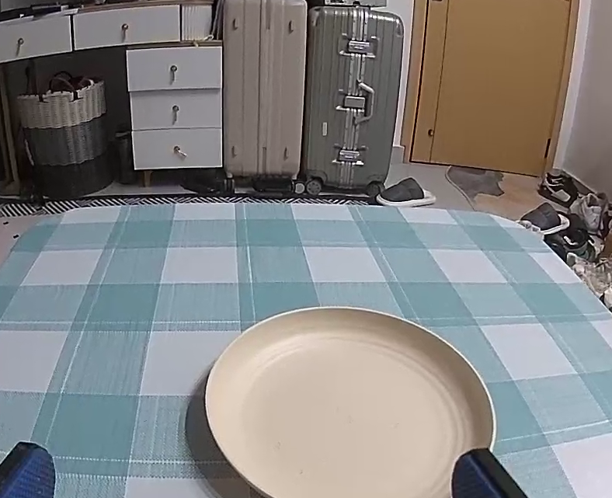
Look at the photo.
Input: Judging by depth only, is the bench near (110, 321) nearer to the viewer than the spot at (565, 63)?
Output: yes
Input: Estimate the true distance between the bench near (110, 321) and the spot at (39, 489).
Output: The distance is about 0.324 m.
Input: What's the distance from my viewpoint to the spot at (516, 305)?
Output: About 0.472 m from the camera.
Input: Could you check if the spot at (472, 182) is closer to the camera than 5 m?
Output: yes
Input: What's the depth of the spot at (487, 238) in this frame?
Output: Roughly 0.609 m from the viewpoint.
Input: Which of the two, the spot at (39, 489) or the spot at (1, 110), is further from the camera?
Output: That would be the spot at (1, 110).
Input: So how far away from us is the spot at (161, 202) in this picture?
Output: Looks like 1.712 m.
